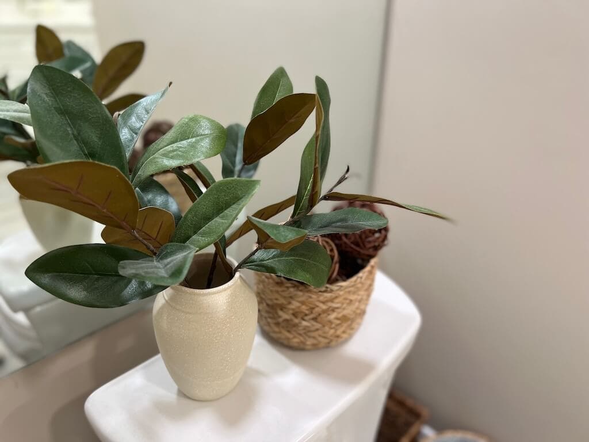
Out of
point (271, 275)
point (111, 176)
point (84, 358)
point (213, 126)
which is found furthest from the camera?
point (84, 358)

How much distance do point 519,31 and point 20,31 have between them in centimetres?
88

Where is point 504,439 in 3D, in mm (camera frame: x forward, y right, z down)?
(945, 421, 439)

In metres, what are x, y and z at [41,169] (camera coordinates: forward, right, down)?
(0.31, -0.16, -0.03)

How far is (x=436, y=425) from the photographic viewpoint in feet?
3.54

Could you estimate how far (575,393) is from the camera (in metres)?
0.80

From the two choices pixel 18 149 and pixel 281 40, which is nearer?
pixel 18 149

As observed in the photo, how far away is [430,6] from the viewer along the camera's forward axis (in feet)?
2.57

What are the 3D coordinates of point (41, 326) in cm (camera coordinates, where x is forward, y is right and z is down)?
(67, -36, 15)

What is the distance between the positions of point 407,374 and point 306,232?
2.66 feet

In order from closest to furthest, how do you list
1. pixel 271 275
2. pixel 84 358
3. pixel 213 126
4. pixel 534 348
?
1. pixel 213 126
2. pixel 271 275
3. pixel 84 358
4. pixel 534 348

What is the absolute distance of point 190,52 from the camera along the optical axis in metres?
0.85

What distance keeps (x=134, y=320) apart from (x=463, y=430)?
74 centimetres

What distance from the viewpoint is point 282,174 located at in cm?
88

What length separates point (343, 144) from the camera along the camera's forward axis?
934 millimetres

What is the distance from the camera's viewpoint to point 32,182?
0.32 m

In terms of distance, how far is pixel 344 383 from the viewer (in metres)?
0.60

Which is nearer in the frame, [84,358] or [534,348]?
[84,358]

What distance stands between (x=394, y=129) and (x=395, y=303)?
356 millimetres

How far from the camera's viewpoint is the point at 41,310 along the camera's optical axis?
660 millimetres

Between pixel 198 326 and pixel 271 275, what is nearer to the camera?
pixel 198 326

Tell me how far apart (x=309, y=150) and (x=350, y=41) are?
507 millimetres

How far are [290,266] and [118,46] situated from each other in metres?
0.40
